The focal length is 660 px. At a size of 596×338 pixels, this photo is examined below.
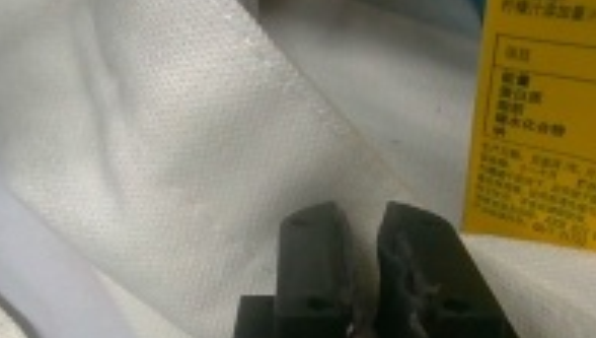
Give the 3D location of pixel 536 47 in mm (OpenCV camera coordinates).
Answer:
(31, -16, 88)

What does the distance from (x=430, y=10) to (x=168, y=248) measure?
110 millimetres

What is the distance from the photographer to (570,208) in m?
0.11

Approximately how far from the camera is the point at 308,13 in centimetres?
18.9

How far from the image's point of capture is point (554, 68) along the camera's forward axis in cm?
8.9

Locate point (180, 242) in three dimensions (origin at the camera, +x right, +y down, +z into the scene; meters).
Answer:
(-0.019, 0.012, 0.107)

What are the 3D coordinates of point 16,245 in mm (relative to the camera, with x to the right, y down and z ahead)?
(-66, 18, 153)

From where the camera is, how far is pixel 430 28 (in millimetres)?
180

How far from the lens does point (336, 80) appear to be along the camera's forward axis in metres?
0.17

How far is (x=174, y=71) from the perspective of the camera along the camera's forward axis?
0.330 ft

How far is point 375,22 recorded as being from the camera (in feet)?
0.60

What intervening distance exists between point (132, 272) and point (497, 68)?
6.9cm

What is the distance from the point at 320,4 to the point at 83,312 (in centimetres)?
10.6

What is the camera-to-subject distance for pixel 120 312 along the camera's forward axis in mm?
139

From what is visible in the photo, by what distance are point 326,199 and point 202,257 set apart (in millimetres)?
23

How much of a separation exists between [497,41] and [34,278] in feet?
0.36

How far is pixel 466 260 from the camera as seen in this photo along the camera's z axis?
0.08 m

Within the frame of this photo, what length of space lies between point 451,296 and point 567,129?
37 millimetres
